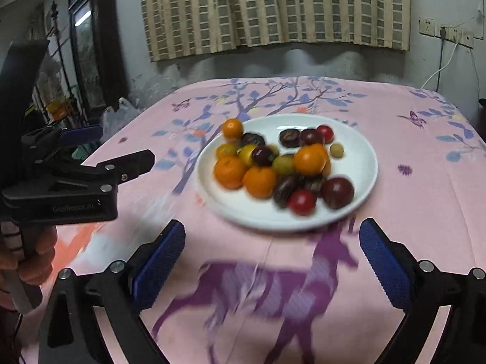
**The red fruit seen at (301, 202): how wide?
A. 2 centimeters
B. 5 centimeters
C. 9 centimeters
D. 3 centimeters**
D. 3 centimeters

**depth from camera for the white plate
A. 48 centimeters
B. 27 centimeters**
B. 27 centimeters

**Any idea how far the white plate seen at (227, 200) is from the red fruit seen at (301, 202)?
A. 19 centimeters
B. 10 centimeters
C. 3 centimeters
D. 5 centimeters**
B. 10 centimeters

